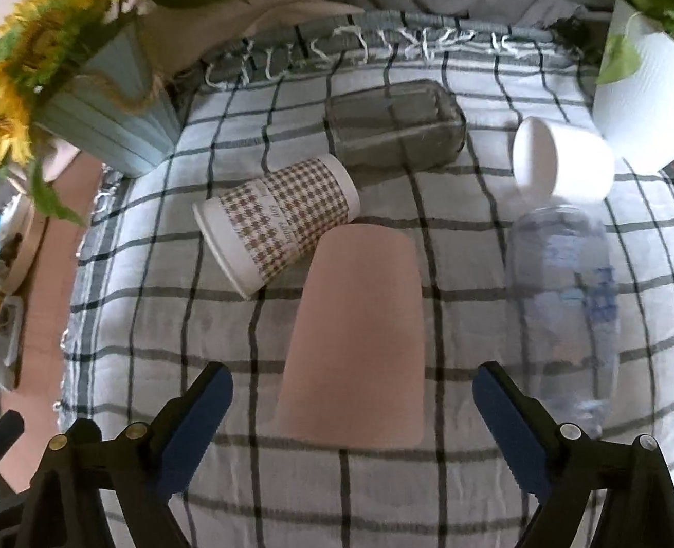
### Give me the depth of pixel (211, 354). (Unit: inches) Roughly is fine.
8in

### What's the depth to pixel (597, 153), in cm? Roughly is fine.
15cm

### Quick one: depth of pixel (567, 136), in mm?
150mm

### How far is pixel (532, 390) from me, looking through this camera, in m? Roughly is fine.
0.12m

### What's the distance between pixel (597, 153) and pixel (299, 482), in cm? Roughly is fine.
29cm

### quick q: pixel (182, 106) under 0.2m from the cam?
No

